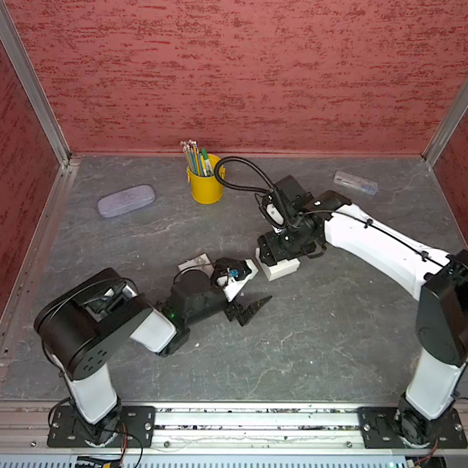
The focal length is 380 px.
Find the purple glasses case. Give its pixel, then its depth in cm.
(125, 200), 107.4 cm
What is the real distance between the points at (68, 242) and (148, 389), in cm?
45.0
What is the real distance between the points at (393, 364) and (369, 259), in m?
0.409
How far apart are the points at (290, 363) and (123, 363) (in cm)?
36.4
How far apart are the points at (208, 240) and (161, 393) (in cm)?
38.3
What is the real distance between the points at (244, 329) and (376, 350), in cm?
30.1
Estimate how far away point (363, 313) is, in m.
0.913
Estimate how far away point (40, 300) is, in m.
0.942
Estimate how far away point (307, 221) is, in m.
0.636
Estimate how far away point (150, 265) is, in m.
0.993
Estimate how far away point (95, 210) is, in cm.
107.8
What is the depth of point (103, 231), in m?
1.055
